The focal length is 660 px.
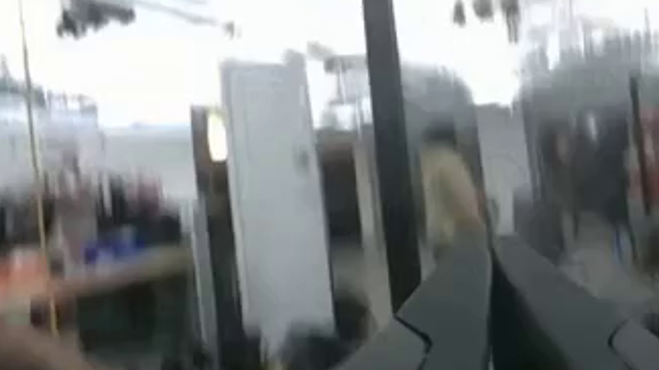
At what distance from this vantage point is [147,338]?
174.88 inches

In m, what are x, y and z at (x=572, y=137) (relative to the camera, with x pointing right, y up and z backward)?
(1.605, 0.313, -4.165)

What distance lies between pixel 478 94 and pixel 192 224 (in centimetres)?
209.3

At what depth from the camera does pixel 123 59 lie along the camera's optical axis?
4.472 metres

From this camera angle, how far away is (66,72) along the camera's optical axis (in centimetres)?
433.1

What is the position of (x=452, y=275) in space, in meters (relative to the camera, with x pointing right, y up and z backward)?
(0.016, -0.012, -0.087)

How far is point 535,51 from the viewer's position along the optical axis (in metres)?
4.255

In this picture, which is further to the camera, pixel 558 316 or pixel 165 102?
pixel 165 102

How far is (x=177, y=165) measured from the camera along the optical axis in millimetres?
4542

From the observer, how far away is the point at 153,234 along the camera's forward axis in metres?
4.414

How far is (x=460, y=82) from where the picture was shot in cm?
442.1

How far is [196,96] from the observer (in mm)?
4646

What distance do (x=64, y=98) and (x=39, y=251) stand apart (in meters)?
0.940

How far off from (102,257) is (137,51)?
52.99 inches

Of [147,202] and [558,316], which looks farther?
[147,202]

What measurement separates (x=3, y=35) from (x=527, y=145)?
3335 millimetres

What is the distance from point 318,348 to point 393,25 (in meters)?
0.579

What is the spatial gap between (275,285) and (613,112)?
244.5 centimetres

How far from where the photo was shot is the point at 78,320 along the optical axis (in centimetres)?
430.3

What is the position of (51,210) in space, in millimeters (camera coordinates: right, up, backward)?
(-1631, -142, -4215)
